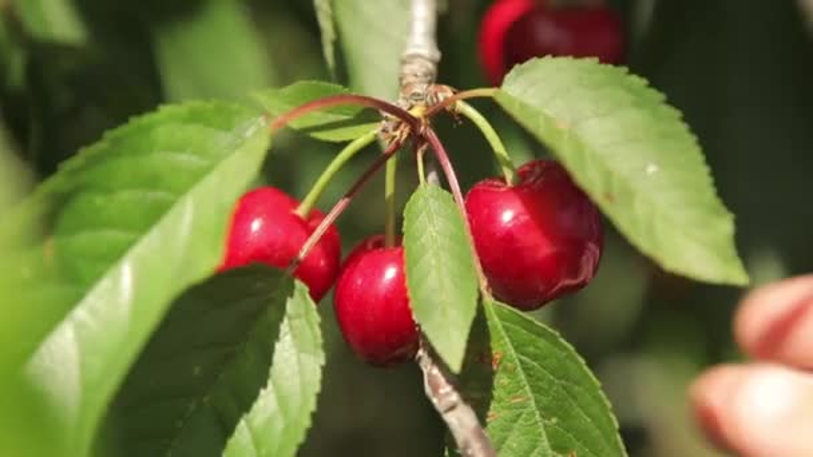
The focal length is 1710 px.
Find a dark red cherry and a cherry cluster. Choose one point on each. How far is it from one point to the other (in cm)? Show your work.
Dark red cherry: pixel (535, 234), depth ≈ 29.3 cm
Cherry cluster: pixel (373, 274), depth ≈ 29.8 cm
Gap across the image ≈ 2.9 cm
Depth gap = 29.8 - 29.3 = 0.5 cm
Straight-line distance = sqrt(gap across the image^2 + depth gap^2) = sqrt(2.9^2 + 0.5^2) = 2.9 cm
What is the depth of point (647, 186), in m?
0.27
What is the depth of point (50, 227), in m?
0.25
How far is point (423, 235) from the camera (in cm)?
27.9
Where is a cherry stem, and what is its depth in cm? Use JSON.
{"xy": [457, 199], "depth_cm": 29.2}
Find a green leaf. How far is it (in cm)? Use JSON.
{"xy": [630, 159], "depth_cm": 27.0}
